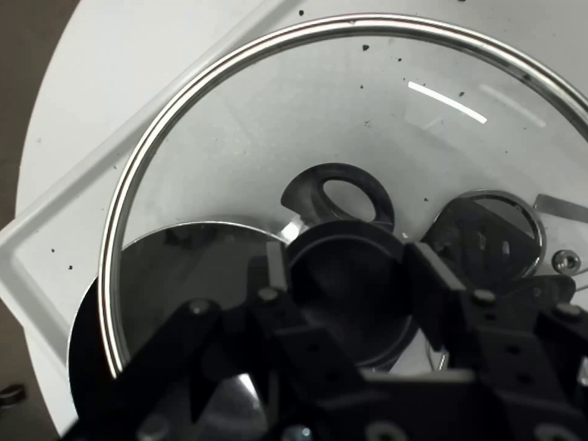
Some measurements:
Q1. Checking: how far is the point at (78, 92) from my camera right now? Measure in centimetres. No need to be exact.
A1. 45 cm

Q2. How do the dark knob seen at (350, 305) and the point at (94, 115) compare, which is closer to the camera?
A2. the dark knob seen at (350, 305)

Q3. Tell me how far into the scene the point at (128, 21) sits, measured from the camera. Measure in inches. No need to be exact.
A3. 17 in

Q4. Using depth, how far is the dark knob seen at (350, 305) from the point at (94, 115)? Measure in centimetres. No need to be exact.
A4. 39 cm

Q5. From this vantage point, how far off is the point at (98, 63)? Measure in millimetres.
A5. 443 mm

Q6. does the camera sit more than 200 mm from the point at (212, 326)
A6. no

